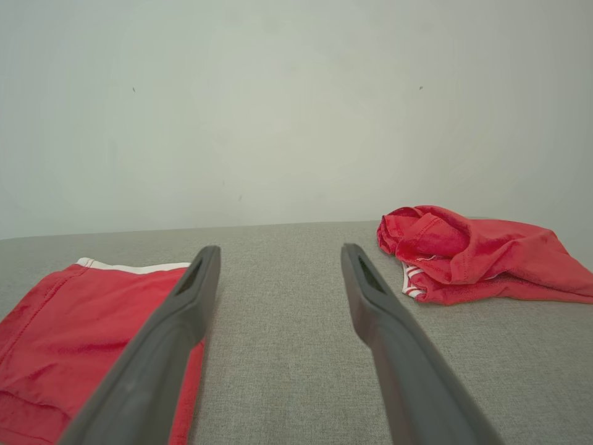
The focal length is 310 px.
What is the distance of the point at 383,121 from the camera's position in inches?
23.43

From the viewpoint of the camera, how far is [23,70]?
1.941ft

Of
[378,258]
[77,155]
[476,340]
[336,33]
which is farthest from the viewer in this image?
[77,155]

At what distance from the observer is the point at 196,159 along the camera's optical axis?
644 millimetres

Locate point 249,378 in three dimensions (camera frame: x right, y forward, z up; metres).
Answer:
(-0.038, 0.241, -0.124)

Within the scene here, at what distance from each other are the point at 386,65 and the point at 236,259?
1.462ft

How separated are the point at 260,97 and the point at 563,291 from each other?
0.542 m

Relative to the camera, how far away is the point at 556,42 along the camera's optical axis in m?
0.526

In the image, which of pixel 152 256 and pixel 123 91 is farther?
pixel 123 91

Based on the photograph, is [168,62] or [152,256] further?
[168,62]

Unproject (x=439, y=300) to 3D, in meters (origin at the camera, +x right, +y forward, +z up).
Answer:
(0.137, 0.293, -0.075)

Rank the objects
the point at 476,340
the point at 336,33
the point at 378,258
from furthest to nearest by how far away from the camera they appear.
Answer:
the point at 336,33 → the point at 378,258 → the point at 476,340

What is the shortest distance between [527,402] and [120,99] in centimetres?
75.5

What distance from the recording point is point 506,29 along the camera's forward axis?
524mm

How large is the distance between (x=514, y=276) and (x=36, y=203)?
0.946 m

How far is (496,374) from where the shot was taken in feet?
0.769

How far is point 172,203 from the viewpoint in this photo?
27.09 inches

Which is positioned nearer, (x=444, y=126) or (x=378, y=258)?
(x=378, y=258)

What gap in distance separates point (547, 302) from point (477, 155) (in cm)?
39.1

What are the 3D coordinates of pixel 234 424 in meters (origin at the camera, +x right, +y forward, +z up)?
(-0.044, 0.212, -0.143)

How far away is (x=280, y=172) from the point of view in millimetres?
647

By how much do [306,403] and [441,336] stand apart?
0.133 m

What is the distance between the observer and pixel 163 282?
0.279 m
